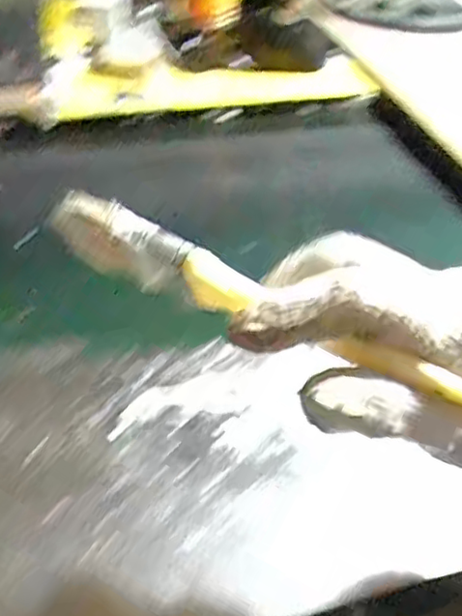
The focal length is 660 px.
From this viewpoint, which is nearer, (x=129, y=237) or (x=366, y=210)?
(x=129, y=237)

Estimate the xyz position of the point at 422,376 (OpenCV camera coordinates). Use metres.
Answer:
(0.068, 0.024, 0.231)

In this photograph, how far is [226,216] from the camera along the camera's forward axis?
0.74 metres

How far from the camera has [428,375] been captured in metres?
0.23

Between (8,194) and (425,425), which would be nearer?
(425,425)

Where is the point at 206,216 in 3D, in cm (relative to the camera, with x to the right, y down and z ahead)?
(-2.8, -10.5, 75.1)

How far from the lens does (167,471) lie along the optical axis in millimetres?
408

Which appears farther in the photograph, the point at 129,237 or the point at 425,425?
the point at 129,237

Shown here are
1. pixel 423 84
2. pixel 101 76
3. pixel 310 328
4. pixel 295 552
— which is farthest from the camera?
pixel 423 84

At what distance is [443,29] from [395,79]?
0.15 metres

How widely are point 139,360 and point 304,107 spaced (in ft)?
1.84

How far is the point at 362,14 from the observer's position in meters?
1.11

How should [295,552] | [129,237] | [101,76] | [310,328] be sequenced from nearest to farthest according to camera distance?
[310,328], [129,237], [295,552], [101,76]

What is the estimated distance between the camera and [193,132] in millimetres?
811

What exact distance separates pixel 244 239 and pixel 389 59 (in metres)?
0.68

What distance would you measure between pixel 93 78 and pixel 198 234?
0.31 m

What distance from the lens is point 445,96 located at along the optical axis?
1253 millimetres

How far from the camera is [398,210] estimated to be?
71.7 cm

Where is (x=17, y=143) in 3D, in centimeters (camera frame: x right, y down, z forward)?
(-25.0, -19.3, 77.5)

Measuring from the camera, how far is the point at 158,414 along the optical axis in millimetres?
445

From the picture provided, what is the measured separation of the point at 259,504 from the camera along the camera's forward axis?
1.236 feet

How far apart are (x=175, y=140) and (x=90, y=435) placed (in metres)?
0.45

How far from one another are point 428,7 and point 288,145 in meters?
0.49
